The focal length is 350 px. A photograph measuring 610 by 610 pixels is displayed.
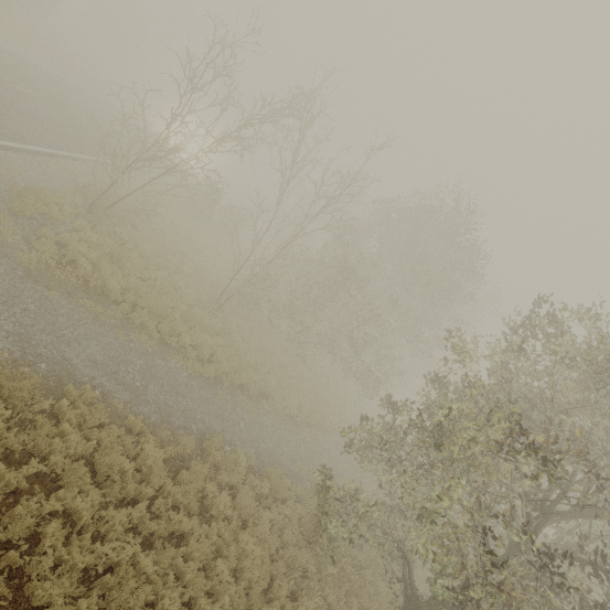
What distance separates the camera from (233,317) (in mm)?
18165

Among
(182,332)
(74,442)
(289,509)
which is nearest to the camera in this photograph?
(74,442)

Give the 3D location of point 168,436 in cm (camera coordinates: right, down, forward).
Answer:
(-377, 361, 952)

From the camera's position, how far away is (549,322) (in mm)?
8383

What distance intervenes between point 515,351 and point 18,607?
1040cm

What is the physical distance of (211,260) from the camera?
21.7 metres

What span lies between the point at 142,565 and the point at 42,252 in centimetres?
892

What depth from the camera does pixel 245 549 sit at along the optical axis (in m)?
8.57

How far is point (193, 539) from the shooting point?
7592mm

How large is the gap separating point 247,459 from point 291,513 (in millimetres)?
2354

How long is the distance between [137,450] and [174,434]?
1.80 m

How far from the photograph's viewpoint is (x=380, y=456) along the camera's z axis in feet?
33.3

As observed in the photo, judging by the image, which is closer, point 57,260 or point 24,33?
point 57,260

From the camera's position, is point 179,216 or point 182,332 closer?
point 182,332

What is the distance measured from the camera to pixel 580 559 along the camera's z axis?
772cm

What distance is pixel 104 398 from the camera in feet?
28.3

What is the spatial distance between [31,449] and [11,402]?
0.96 meters

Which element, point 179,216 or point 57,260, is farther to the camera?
point 179,216

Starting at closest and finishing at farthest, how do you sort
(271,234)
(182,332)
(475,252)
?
(182,332) → (475,252) → (271,234)

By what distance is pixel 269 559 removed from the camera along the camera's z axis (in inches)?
377

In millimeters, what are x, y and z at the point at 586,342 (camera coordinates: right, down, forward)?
(6049, 818, 7800)

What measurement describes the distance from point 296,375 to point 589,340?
15540 mm

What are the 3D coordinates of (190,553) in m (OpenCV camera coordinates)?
(-2.50, 5.39, 7.51)
